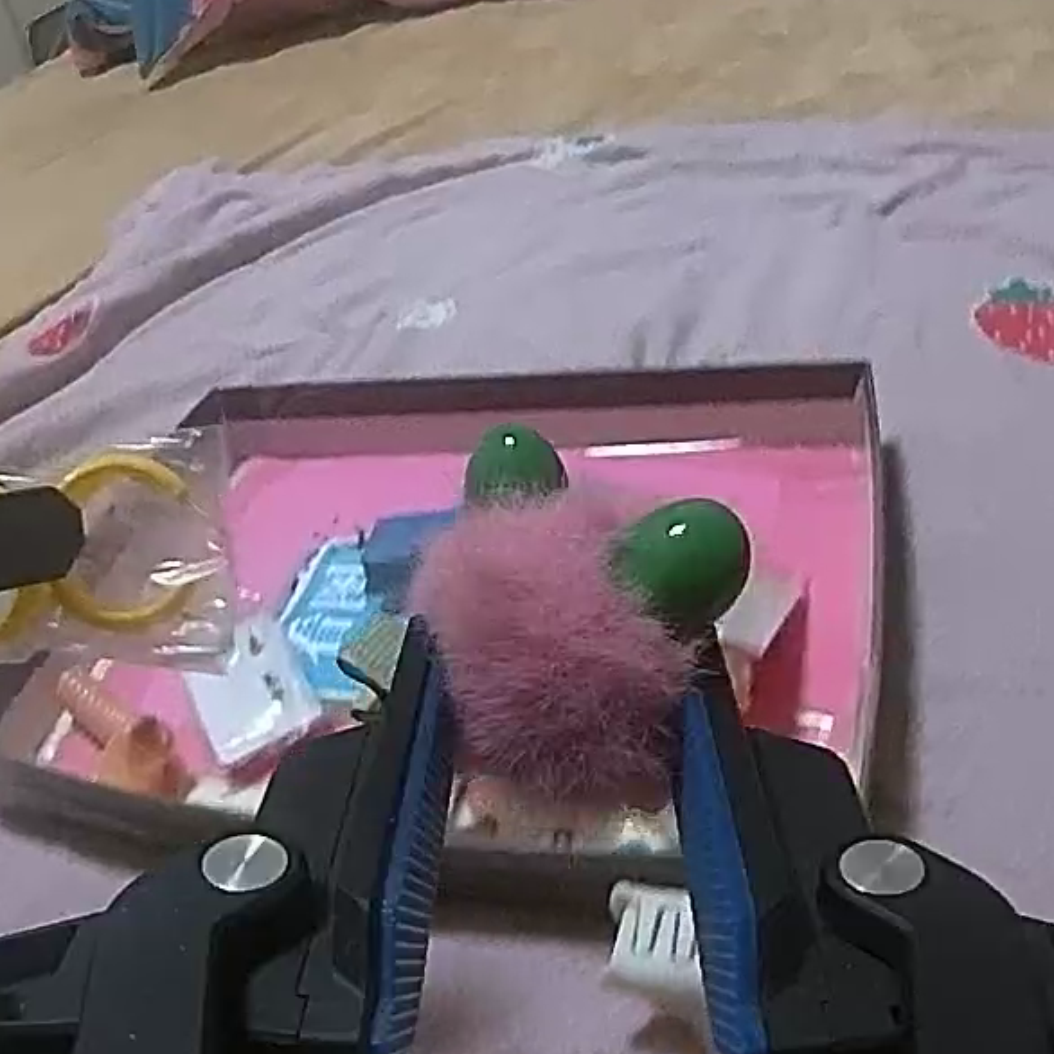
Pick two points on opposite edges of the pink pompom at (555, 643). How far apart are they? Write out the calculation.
Physical size ≈ 3.6 cm
Opposite edges: (509, 501), (606, 797)
Size in pixels = √((606 − 509)² + (797 − 501)²) = 311 px
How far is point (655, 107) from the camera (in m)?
0.85
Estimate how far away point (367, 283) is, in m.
0.64
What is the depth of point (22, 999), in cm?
6.4
